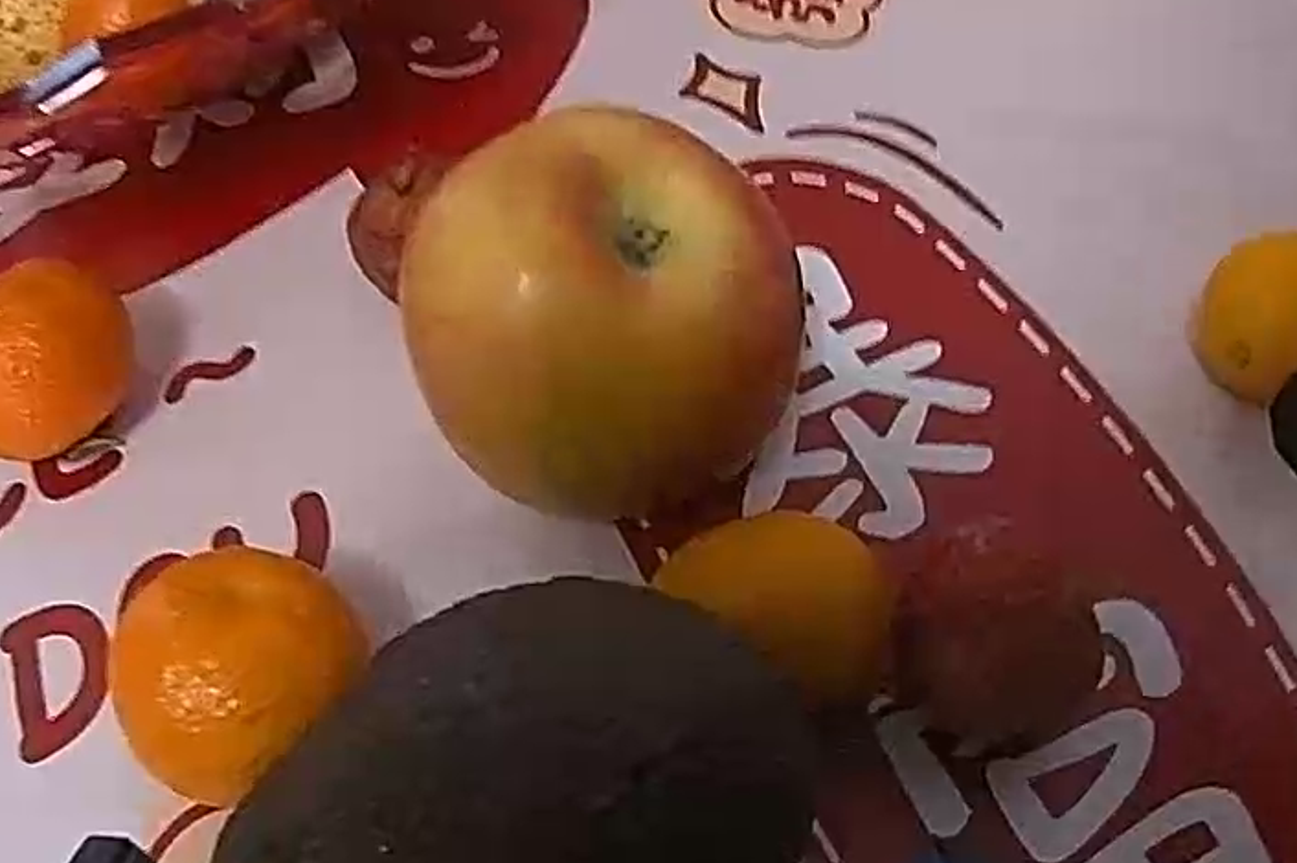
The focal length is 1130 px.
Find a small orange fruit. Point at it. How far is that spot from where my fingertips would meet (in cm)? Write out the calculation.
Where the fingertips would meet: at (516, 855), depth ≈ 13.1 cm
Small orange fruit: at (785, 579), depth ≈ 15.6 cm
Forward = object depth - fingertip depth = 15.6 - 13.1 = 2.5 cm
Right of the fingertips ≈ 3.8 cm
Down from the fingertips ≈ -3.2 cm
Distance = √(forward² + right² + down²) = √(2.5² + 3.8² + (-3.2)²) = 5.6 cm
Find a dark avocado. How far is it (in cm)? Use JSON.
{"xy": [550, 810], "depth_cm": 12.0}
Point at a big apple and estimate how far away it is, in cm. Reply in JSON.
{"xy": [601, 289], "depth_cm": 15.6}
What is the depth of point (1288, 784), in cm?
15.0
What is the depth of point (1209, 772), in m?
0.154
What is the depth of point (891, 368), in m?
0.203
